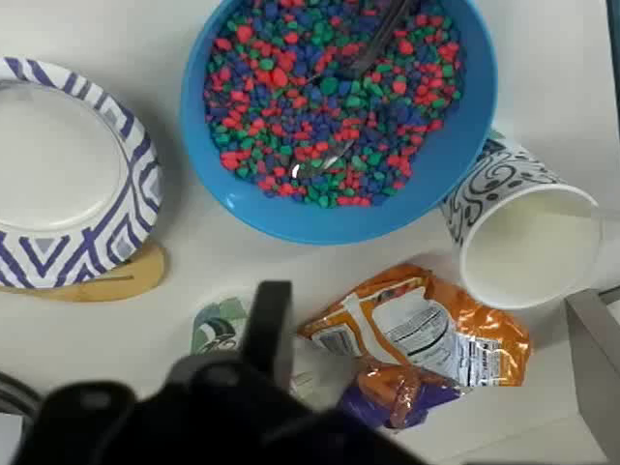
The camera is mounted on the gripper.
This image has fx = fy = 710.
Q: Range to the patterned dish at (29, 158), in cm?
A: ~43.8 centimetres
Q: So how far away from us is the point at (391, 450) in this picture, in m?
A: ~0.090 metres
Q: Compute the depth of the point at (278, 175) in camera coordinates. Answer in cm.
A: ~42.9 centimetres
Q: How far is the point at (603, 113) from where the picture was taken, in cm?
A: ~49.2 centimetres
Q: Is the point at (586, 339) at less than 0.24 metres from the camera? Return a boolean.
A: false
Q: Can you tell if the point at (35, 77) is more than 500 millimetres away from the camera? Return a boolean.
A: false
